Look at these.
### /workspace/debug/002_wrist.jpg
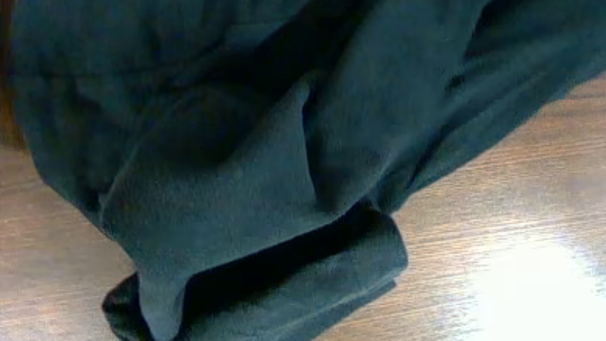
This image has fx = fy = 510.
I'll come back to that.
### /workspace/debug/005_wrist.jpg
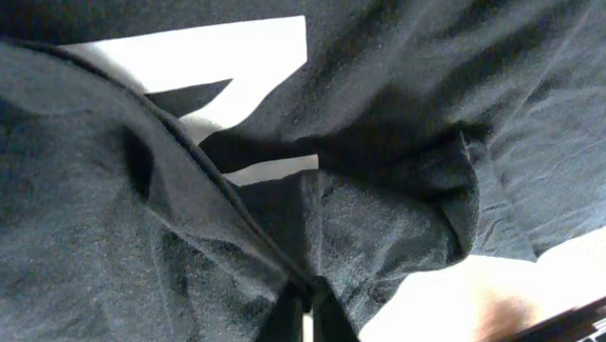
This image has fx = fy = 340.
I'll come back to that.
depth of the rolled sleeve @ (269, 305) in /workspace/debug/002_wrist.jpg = 26 centimeters
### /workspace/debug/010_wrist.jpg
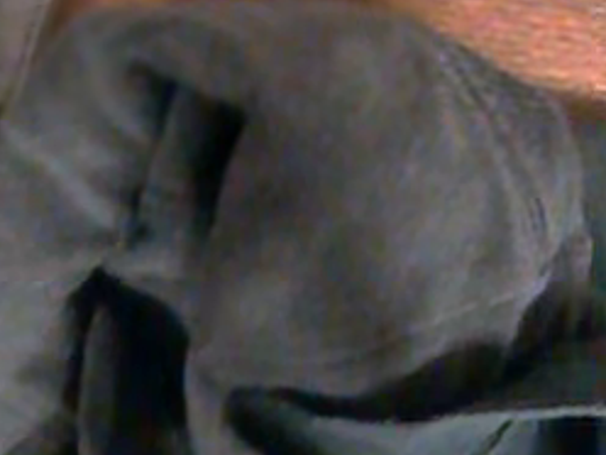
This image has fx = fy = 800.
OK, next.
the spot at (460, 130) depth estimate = 11 centimeters
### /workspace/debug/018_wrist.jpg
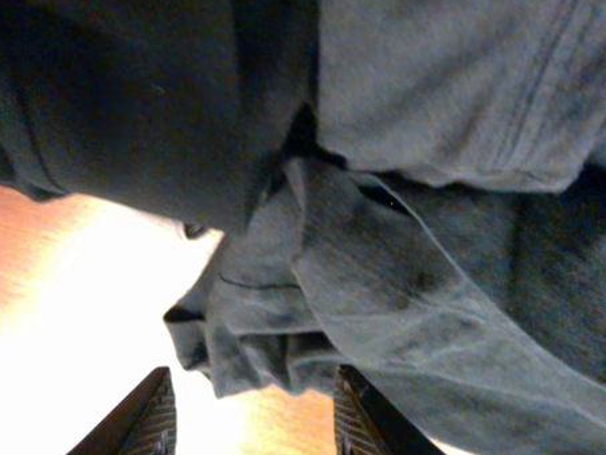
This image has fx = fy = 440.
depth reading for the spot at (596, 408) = 15 centimeters
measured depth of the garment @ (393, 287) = 14 centimeters
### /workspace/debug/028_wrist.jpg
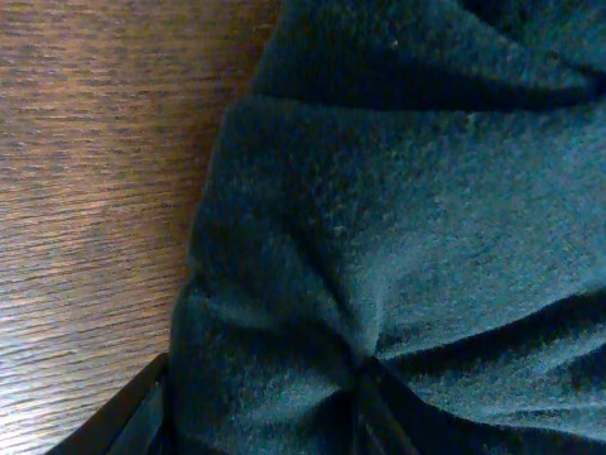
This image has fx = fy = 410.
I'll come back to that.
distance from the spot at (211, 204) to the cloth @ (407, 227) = 5 centimeters
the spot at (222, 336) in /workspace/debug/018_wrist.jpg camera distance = 21 centimeters
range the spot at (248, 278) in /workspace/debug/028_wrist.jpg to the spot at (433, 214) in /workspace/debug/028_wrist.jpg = 5 centimeters
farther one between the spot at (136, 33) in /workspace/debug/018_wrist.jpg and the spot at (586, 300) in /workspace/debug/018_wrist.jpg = The spot at (586, 300) in /workspace/debug/018_wrist.jpg
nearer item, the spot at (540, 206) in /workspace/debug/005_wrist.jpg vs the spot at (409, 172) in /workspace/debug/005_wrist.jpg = The spot at (409, 172) in /workspace/debug/005_wrist.jpg
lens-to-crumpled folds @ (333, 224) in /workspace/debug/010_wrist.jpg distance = 11 centimeters
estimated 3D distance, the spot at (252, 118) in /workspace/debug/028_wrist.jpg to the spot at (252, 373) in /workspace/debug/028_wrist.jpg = 6 centimeters
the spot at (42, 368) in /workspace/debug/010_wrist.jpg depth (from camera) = 14 centimeters
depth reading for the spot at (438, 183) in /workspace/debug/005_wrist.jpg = 14 centimeters
